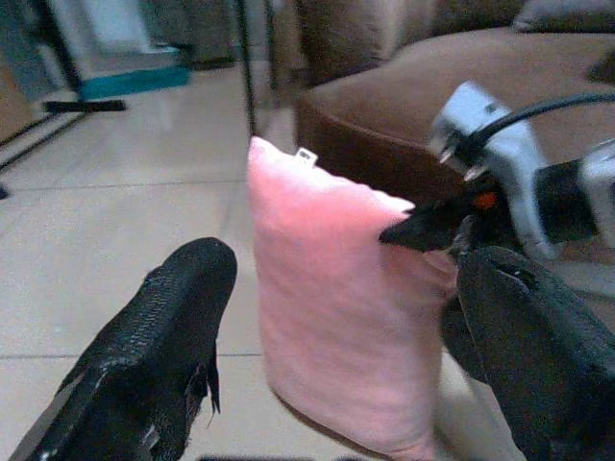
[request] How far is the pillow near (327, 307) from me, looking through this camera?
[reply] Maybe 44.7 cm.
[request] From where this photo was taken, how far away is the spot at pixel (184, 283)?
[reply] 7.1 cm.
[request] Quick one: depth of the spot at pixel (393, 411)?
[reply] The spot at pixel (393, 411) sits about 46.1 cm away.
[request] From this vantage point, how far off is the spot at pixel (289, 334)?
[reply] 51.2 cm, roughly.
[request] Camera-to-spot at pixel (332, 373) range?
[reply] I'd say 48.7 cm.
